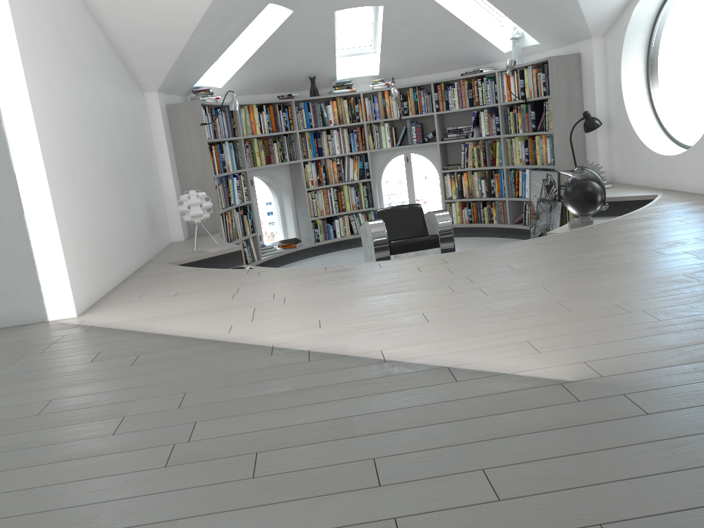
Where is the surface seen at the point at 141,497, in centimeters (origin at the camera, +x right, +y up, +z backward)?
(-54, -65, -157)

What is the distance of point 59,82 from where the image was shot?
379 centimetres

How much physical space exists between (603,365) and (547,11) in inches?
195

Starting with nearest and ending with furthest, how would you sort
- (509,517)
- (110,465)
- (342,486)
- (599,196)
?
(509,517) < (342,486) < (110,465) < (599,196)

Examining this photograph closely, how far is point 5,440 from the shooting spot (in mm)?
2013

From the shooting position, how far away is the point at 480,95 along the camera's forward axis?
7.52 metres

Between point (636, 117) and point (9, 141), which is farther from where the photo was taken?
point (636, 117)

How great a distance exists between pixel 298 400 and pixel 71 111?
112 inches

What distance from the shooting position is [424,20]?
718 centimetres

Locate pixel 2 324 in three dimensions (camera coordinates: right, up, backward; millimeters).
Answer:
(-2027, -455, -3533)

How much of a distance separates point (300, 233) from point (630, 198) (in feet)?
14.1

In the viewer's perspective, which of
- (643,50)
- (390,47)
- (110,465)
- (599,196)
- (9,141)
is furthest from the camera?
(390,47)

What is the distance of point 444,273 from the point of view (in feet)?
11.4

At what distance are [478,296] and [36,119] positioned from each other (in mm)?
2583

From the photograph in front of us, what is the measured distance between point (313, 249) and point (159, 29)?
12.3 ft

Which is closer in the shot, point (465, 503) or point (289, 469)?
point (465, 503)

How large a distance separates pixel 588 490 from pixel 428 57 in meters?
7.12

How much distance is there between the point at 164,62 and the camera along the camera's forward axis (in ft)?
17.8

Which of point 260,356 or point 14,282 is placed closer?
point 260,356

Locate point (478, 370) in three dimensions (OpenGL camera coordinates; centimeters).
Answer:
(43, -43, -208)

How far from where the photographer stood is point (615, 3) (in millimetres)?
5582

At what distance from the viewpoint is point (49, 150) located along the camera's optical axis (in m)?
3.50

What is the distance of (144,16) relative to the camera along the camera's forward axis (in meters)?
4.76
